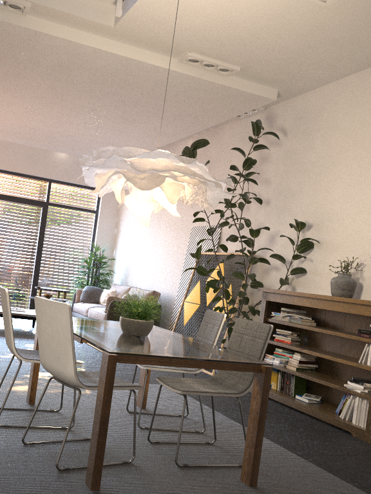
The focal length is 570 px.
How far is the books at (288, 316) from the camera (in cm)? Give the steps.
Endpoints: (271, 315), (305, 315)
True size ≈ 36.5 cm
Apparent size = 305 − 271 = 34 px
Distance from the camera = focal length × true size ÷ apparent size = 570 × 36.5 ÷ 34 = 611.9 cm
